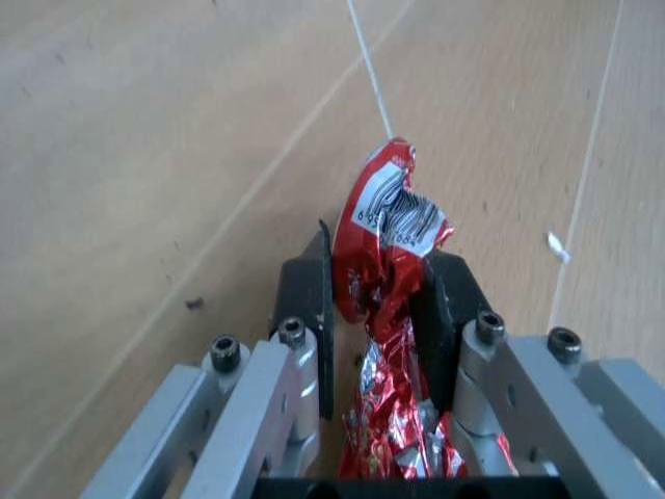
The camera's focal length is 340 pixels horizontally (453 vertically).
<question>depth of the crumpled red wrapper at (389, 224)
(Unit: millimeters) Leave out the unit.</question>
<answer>113</answer>
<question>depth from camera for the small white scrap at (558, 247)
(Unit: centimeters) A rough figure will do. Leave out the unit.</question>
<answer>20</answer>
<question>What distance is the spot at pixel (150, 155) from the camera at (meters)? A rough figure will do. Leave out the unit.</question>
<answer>0.19</answer>
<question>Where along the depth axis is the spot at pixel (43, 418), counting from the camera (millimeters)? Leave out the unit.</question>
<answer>130</answer>
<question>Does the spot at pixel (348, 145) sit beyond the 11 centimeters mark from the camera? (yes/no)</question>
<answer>yes</answer>
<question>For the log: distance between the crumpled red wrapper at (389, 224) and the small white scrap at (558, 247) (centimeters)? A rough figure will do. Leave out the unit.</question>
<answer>14</answer>
